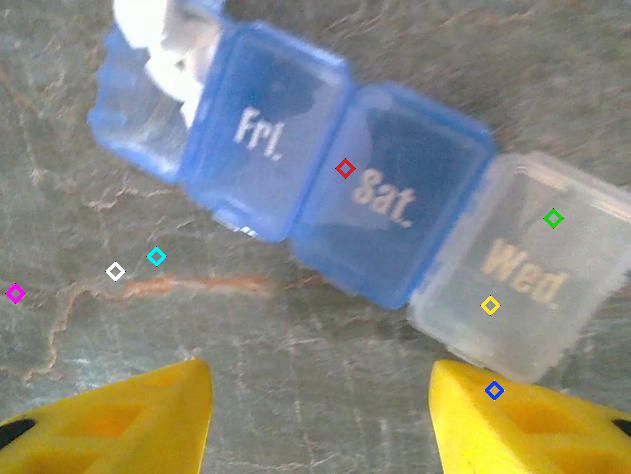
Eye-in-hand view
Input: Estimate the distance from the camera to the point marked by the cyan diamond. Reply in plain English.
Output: Along the camera's viewing axis, the point marked by the cyan diamond is 122 mm out.
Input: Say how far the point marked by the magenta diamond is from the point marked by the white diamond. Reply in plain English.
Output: Between the point marked by the magenta diamond and the point marked by the white diamond, the distance is 52 mm.
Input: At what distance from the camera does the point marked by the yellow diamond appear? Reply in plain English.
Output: From the viewpoint of this photo, the point marked by the yellow diamond is 74 mm away.
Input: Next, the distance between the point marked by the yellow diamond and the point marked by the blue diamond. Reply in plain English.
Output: As the crow flies, the point marked by the yellow diamond to the point marked by the blue diamond is 16 mm.
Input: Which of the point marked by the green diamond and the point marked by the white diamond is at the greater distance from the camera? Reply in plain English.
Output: Of the point marked by the green diamond and the point marked by the white diamond, the camera is farther from the point marked by the white diamond.
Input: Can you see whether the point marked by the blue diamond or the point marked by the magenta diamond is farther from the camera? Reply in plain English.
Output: For the point marked by the blue diamond versus the point marked by the magenta diamond, the deeper object is the point marked by the magenta diamond.
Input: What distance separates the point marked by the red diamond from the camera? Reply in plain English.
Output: The camera's distance to the point marked by the red diamond comes out to 76 mm.
